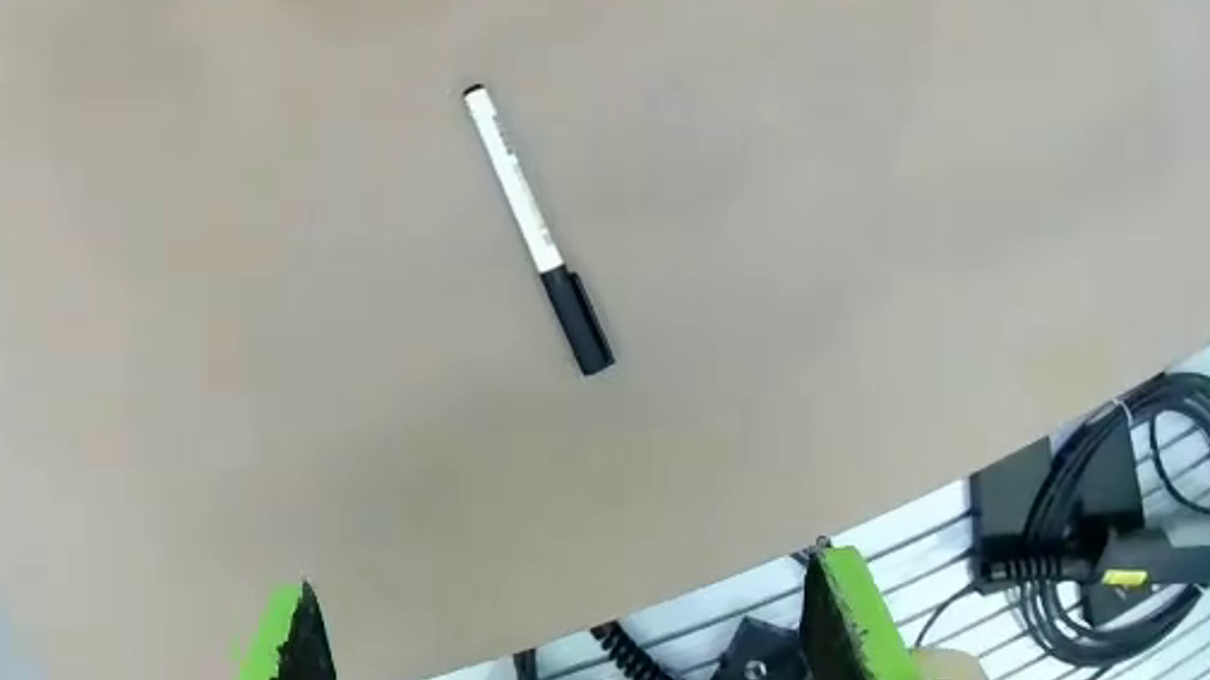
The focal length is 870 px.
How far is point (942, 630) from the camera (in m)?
0.54
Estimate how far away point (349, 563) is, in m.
0.41
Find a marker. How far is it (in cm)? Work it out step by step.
Pixel: (565, 289)
Edge pixels: (476, 87), (599, 369)
Size in pixels = sqrt((599 - 476)**2 + (369 - 87)**2) = 308 px
Physical size ~ 13.6 cm
Depth = focal length * physical size / size in pixels = 870 * 13.6 / 308 = 38.4 cm
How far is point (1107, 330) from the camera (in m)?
0.37
